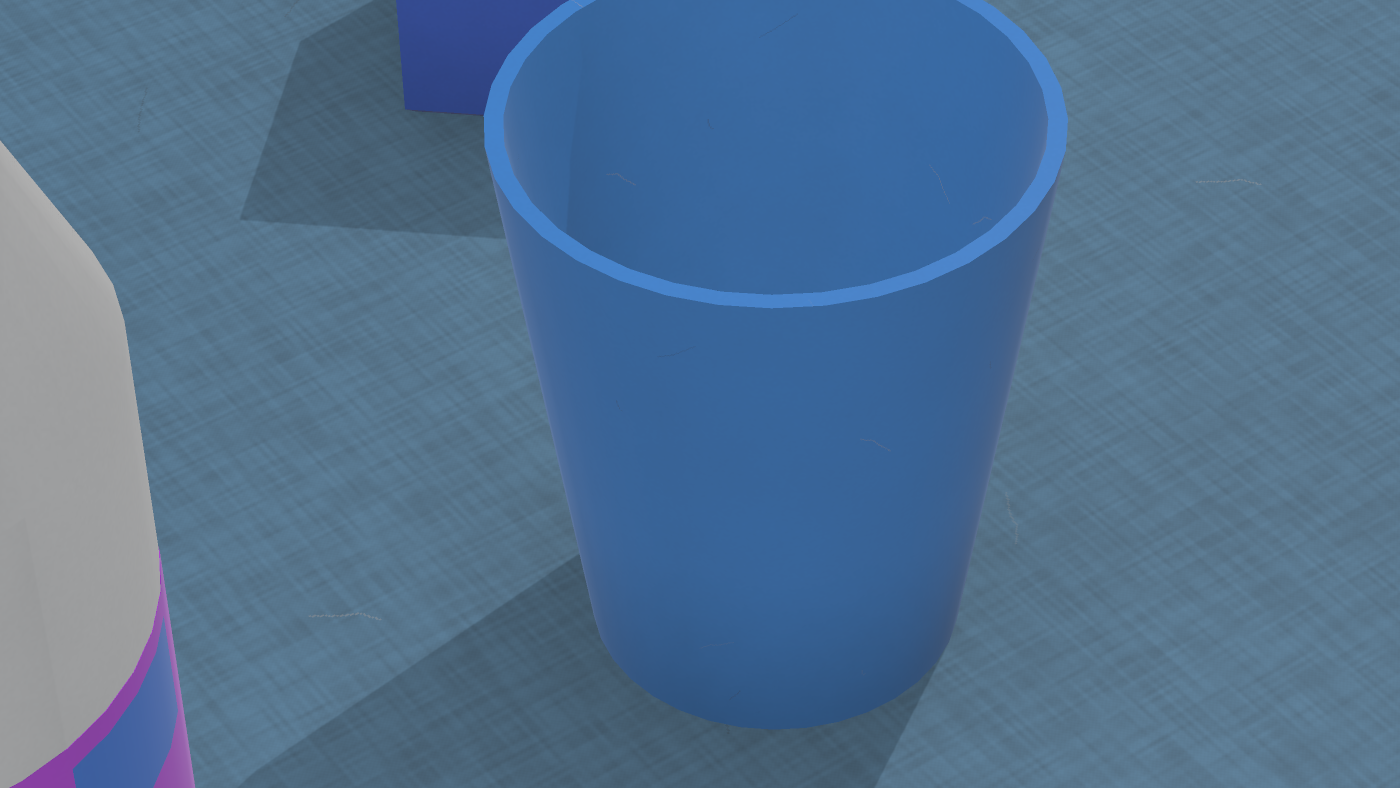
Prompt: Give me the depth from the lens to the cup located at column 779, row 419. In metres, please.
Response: 0.577 m

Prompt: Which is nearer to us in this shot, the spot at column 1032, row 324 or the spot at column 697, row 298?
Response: The spot at column 697, row 298

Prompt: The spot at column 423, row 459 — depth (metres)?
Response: 0.687 m

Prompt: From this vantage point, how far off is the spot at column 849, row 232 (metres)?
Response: 0.649 m

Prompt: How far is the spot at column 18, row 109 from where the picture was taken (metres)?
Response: 0.764 m

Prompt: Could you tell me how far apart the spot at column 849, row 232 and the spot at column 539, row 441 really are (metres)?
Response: 0.077 m

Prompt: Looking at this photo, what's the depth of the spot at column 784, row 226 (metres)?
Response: 0.651 m

